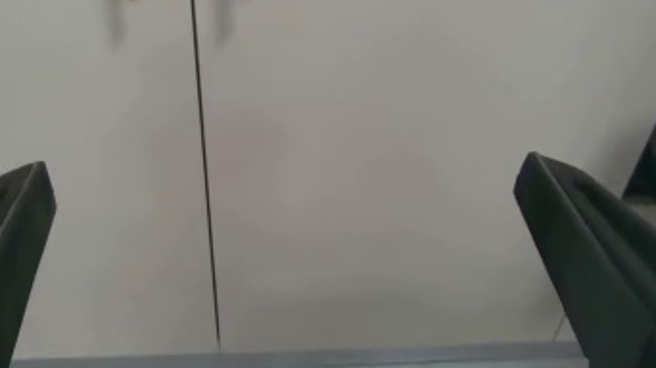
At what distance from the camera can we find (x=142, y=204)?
0.559 m

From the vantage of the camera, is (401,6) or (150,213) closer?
(401,6)

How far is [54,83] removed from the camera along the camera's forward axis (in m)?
0.469

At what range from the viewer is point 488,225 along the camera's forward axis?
0.648m

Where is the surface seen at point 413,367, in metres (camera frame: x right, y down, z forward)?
(0.108, 0.240, 0.832)

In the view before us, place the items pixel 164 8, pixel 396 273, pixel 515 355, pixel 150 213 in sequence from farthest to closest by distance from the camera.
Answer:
1. pixel 515 355
2. pixel 396 273
3. pixel 150 213
4. pixel 164 8

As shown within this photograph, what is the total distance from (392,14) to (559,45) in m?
0.142

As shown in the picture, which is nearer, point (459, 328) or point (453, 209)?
point (453, 209)

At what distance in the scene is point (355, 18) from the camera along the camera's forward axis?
1.588ft

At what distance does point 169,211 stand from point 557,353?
0.572 m

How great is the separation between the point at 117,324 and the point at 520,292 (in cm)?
44.6

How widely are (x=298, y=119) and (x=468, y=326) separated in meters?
0.359

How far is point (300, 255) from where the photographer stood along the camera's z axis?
2.082ft

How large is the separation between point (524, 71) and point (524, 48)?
0.87 inches

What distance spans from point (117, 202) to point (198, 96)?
0.438ft

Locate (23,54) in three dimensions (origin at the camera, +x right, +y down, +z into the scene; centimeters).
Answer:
(-23.0, -9.9, 45.0)

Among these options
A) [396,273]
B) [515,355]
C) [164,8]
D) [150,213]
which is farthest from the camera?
[515,355]

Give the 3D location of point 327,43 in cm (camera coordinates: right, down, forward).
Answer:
(-0.3, -10.9, 49.2)

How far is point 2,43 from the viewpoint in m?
0.441

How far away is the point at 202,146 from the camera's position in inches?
20.94

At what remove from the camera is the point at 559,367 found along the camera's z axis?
863 millimetres

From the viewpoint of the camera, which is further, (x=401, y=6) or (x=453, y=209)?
(x=453, y=209)

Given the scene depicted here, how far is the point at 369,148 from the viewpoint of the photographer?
1.852 feet
